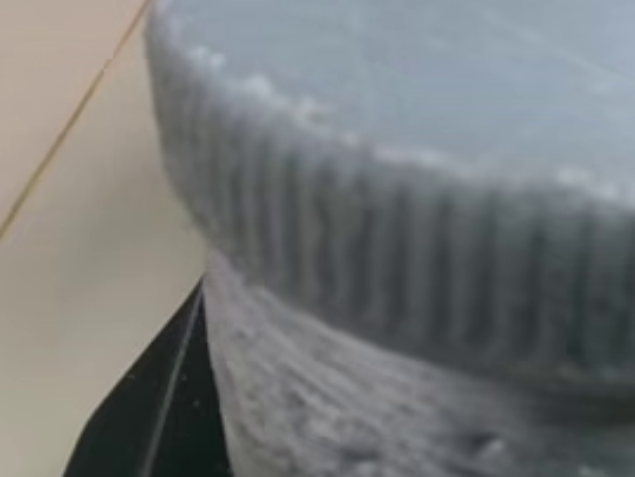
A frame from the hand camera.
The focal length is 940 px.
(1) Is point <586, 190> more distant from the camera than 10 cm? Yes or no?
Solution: No
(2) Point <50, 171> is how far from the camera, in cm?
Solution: 40.6
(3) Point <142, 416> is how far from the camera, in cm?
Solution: 7.0
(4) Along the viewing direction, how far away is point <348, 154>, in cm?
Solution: 5.0
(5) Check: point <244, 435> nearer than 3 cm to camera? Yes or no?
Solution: No
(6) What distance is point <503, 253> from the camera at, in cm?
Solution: 4.9
